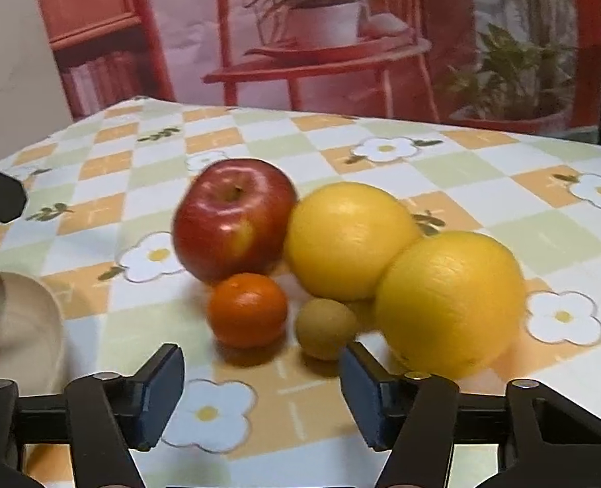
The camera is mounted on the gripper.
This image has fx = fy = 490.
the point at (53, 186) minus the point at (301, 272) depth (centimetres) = 21
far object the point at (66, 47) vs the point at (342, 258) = point at (66, 47)
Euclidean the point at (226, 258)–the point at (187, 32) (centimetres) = 73
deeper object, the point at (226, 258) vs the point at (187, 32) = point at (187, 32)
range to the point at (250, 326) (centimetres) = 20
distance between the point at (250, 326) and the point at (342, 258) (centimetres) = 5
